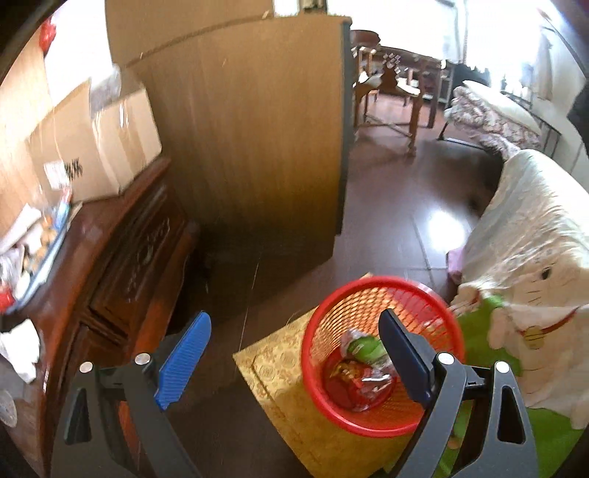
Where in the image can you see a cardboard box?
[92,147]

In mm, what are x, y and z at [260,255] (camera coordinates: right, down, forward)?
(-117, 23, 773)

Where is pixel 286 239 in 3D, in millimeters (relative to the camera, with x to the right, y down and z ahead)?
(-26, -31, 729)

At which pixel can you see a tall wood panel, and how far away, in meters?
[265,147], 0.495 meters

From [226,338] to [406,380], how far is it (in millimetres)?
611

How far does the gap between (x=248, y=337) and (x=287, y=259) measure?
0.290 meters

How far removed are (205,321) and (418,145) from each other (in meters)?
1.757

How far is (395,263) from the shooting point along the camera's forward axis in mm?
723

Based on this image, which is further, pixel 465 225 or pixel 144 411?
pixel 465 225

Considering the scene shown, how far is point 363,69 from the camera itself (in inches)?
40.22

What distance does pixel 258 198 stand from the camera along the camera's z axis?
0.614 metres

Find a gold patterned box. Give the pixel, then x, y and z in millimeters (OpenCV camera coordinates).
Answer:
(295, 405), at (0, 282, 340)

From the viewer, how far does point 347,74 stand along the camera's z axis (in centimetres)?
35.0

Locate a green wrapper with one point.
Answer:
(368, 348)

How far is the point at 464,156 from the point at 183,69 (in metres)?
1.841

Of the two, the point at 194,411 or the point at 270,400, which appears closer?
the point at 270,400

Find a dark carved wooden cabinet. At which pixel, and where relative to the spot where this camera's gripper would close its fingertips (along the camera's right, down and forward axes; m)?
(122, 265), offset (-0.355, -0.001, 0.235)

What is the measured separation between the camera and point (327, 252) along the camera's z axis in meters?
0.753

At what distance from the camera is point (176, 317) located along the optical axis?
630mm

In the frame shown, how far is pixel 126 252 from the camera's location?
0.381 m

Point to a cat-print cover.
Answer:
(526, 257)

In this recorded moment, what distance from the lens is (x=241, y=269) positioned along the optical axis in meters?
0.740

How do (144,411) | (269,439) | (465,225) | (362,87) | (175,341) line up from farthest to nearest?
1. (362,87)
2. (465,225)
3. (269,439)
4. (175,341)
5. (144,411)
